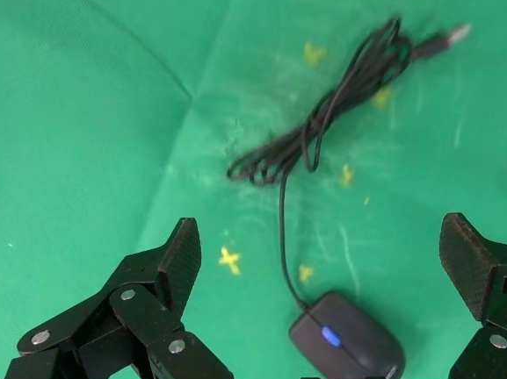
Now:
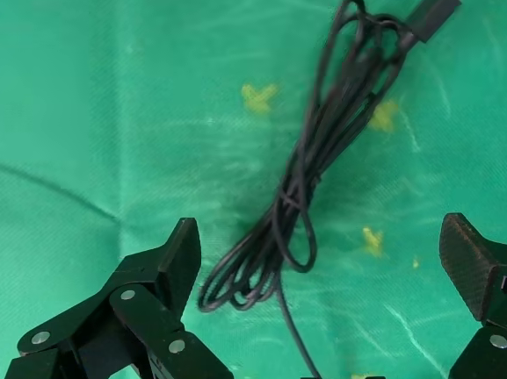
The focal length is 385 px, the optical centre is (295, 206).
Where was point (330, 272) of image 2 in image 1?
[314, 186]
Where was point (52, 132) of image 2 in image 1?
[173, 22]
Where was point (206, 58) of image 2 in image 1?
[290, 14]
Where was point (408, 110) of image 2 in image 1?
[397, 99]
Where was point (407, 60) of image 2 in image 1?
[407, 68]
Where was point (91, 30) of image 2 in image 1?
out of view
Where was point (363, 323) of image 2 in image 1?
[321, 230]
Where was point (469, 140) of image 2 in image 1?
[425, 132]
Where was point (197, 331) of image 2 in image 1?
[213, 198]
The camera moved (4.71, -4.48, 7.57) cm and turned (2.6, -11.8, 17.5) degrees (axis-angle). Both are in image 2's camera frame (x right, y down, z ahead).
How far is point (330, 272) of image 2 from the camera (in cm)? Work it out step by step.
Same point in image 1: (314, 186)
Lens distortion: small
Without the rotation = (314, 186) rotated by (-2.6, 11.8, -17.5) degrees = (390, 186)
Disparity in y = 186 - 272 = -86 px
Pixels from centre = 186 - 206 = -20 px
Depth = (focal length * move down - pixels from centre * move ahead) / disparity = (385 * (-4.48) - (-20) * 7.57) / (-86) = (-1724.8 - (-151.4)) / (-86) = -1573.4 / (-86) = 18.3 cm
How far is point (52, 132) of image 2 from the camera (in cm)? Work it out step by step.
Same point in image 1: (173, 22)
Lens distortion: small
Without the rotation = (173, 22) rotated by (-2.6, 11.8, -17.5) degrees = (213, 82)
Disparity in x = 213 - 52 = 161 px
Pixels from centre = 213 - 295 = -82 px
Depth = (focal length * move right - pixels from centre * move ahead) / disparity = (385 * 4.71 - (-82) * 7.57) / 161 = (1813.35 - (-620.74)) / 161 = 2434.09 / 161 = 15.1 cm
